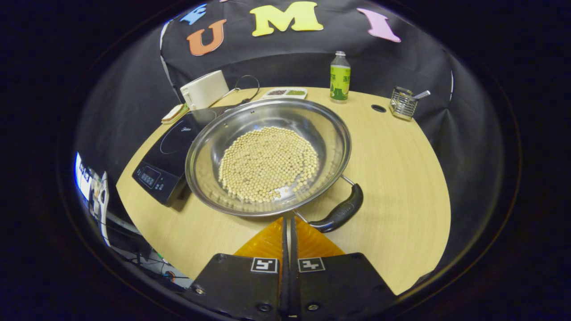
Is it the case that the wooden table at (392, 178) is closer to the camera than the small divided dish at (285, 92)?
Yes.
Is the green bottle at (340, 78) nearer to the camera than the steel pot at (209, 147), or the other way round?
The steel pot.
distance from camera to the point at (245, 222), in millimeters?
201 millimeters.
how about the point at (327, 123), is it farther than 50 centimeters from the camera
No.
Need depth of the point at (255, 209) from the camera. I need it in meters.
0.179 meters.
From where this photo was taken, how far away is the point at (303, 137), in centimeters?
27.5 centimeters.
